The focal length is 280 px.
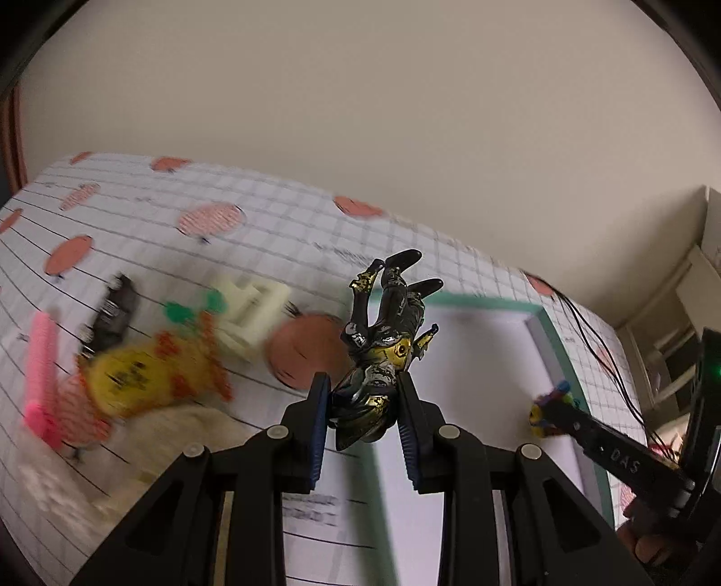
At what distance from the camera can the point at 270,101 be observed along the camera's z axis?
282 millimetres

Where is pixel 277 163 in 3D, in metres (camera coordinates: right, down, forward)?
(-0.113, -0.203, 0.337)

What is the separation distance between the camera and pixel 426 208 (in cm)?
37.4

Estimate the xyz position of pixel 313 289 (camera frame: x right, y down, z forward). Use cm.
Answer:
(-3.8, -1.7, 22.9)

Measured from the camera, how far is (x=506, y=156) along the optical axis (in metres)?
0.296

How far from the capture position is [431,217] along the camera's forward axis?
0.383 metres

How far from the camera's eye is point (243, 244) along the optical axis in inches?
9.42

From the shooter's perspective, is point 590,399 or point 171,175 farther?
point 171,175

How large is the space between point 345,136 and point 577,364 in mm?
430

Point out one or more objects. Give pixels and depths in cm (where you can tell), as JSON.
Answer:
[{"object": "small black toy car", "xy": [113, 311]}, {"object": "yellow snack bag", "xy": [135, 374], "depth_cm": 11.5}, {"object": "pink comb", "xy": [41, 374]}]

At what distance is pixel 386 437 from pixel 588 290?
0.522 m

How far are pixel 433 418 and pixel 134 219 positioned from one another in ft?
1.091

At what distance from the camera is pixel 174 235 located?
222mm

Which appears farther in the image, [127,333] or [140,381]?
[127,333]

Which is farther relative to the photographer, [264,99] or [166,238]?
[264,99]

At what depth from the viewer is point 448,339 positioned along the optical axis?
23.0cm

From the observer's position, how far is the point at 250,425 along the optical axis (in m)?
0.149

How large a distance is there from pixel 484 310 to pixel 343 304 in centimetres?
13.9
